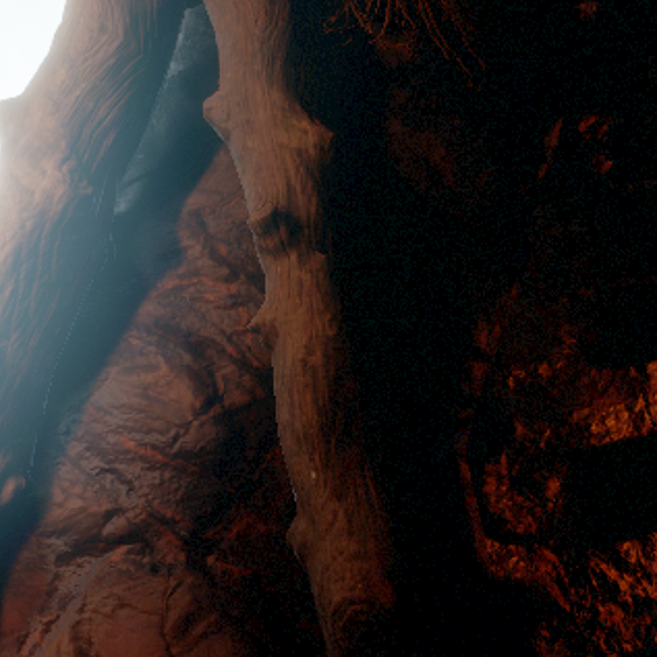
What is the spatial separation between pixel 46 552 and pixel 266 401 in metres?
0.90

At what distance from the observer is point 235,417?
2.52 meters

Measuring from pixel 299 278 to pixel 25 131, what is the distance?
1151 millimetres

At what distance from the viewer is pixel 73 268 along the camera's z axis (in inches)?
100

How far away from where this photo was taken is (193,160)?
3.13 m

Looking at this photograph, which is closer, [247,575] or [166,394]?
[247,575]

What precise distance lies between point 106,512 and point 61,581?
26 cm

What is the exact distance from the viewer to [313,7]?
323 centimetres

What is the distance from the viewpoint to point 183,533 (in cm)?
236

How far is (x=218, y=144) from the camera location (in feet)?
10.3

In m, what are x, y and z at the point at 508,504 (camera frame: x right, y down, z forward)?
(0.77, 0.75, 2.67)

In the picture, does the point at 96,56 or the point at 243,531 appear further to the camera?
the point at 96,56

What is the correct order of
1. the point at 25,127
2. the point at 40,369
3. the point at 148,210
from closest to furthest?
1. the point at 40,369
2. the point at 25,127
3. the point at 148,210

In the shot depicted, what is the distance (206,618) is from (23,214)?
4.90 feet

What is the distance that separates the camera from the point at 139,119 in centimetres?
284

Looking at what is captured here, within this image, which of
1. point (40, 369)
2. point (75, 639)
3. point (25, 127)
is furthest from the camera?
point (25, 127)

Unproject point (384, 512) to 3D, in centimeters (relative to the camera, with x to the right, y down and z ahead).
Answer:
(18, 60, 207)

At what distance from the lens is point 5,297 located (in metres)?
2.39

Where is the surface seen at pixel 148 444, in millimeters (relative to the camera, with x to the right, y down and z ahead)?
(-631, 433, 2471)

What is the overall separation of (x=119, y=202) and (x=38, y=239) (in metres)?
0.70

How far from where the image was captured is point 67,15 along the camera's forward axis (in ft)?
9.38

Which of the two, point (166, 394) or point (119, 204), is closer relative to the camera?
point (166, 394)

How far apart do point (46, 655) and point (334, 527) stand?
107 centimetres
